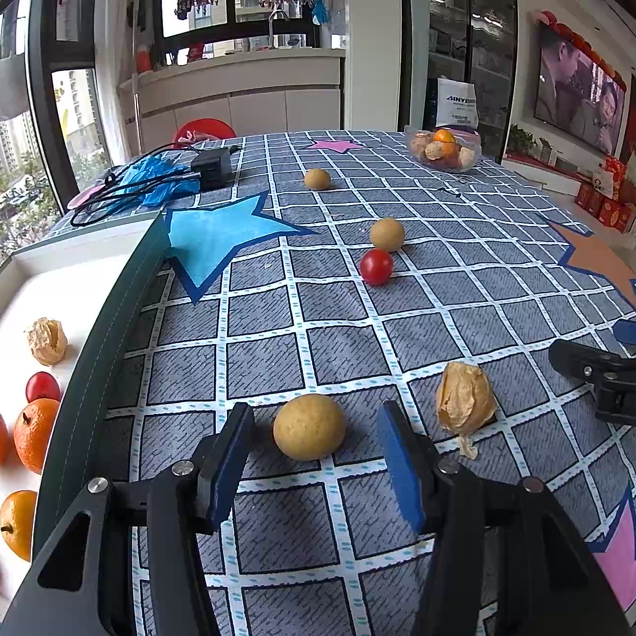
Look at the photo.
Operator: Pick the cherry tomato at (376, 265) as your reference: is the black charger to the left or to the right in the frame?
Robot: left
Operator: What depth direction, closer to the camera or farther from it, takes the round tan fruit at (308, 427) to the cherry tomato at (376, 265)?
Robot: farther
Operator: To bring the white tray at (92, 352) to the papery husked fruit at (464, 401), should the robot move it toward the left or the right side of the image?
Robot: right
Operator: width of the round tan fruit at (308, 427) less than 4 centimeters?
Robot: yep
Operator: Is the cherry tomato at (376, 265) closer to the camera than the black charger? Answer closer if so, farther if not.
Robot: closer
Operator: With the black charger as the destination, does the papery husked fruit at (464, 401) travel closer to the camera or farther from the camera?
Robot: farther
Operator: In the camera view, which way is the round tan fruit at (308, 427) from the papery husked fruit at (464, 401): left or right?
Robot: left
